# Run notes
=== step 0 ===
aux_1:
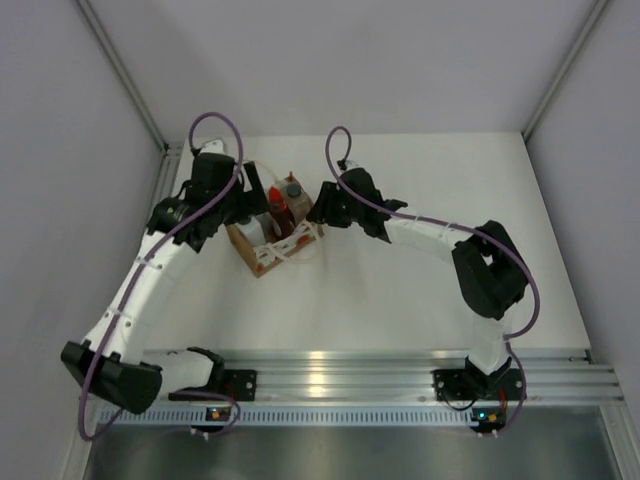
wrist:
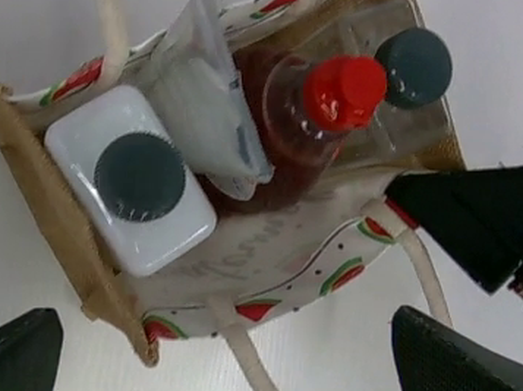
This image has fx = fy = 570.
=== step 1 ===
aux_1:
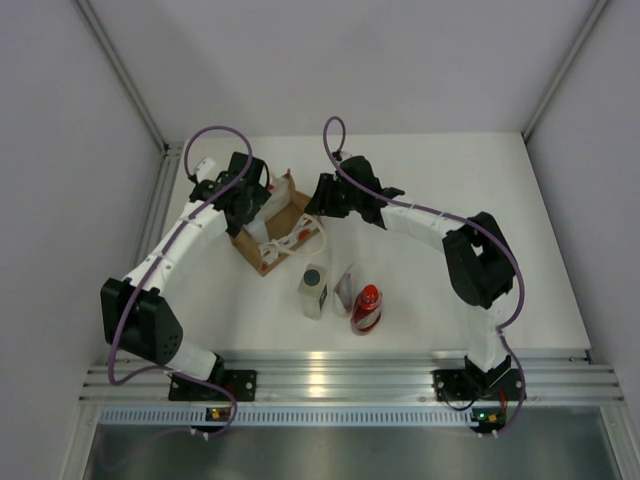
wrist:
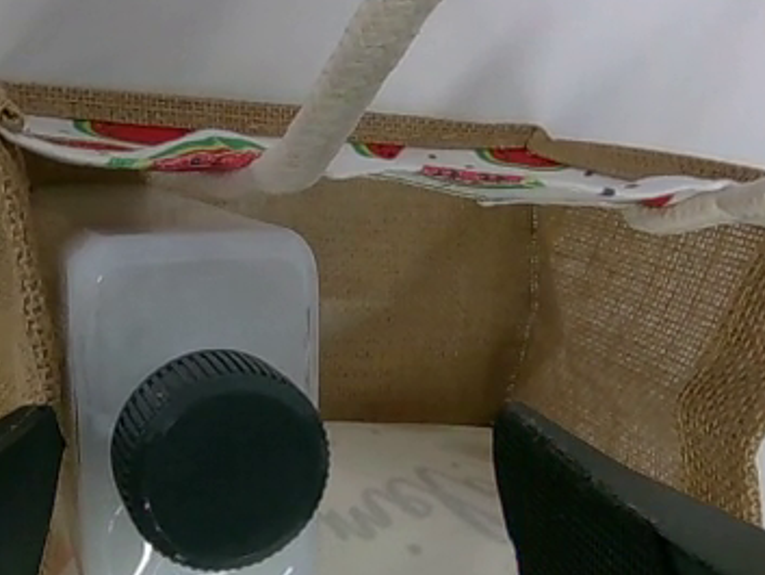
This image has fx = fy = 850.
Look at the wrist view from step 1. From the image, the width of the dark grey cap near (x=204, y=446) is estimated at four centimetres.
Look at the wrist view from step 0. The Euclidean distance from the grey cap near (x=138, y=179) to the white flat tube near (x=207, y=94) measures five centimetres.
